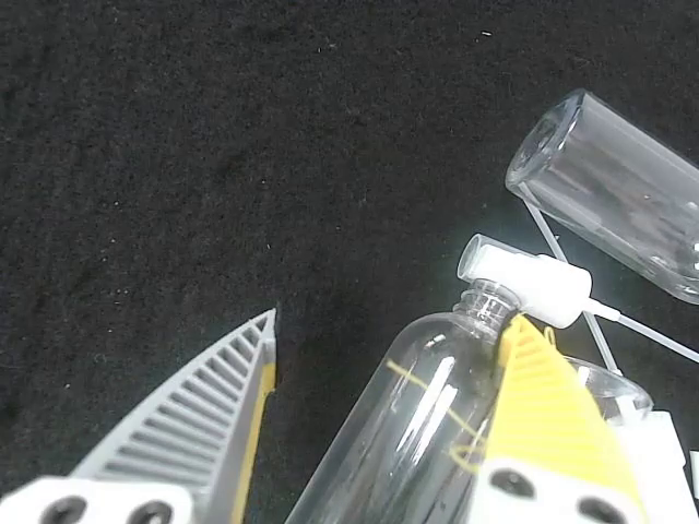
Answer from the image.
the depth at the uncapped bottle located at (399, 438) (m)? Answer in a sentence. The uncapped bottle located at (399, 438) has a depth from the camera of 0.129 m.
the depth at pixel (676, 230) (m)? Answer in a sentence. Pixel (676, 230) has a depth from the camera of 0.170 m.
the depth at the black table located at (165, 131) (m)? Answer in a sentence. The black table located at (165, 131) has a depth from the camera of 0.184 m.
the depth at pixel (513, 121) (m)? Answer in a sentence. Pixel (513, 121) has a depth from the camera of 0.207 m.
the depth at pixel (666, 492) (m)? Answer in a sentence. Pixel (666, 492) has a depth from the camera of 0.161 m.
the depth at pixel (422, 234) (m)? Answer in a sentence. Pixel (422, 234) has a depth from the camera of 0.189 m.
